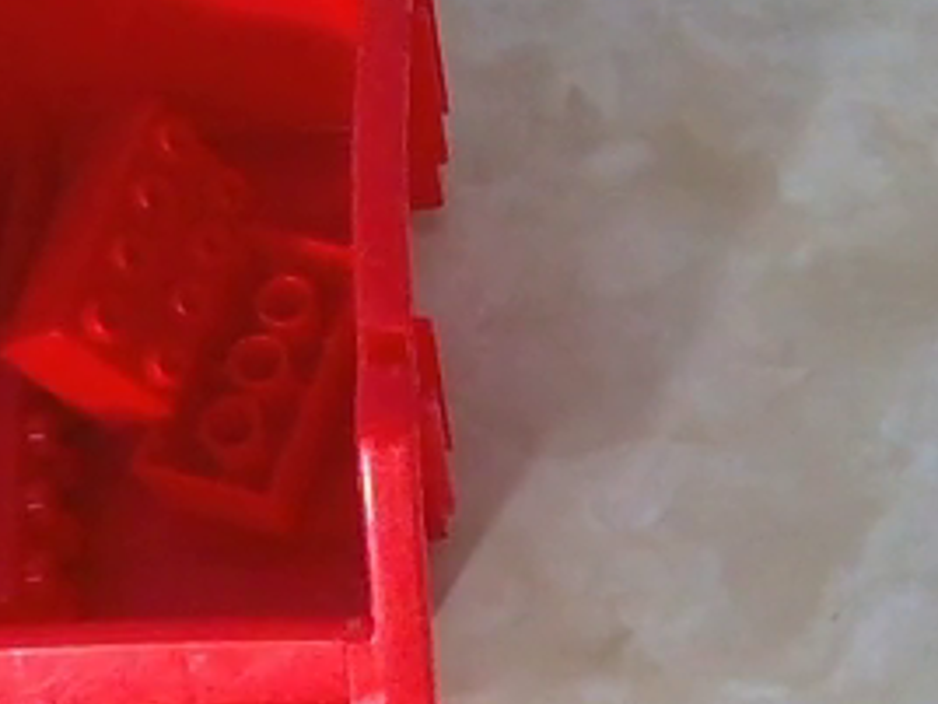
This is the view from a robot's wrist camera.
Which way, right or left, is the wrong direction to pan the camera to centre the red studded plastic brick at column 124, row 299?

right

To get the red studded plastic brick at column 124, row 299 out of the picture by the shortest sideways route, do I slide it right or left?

left

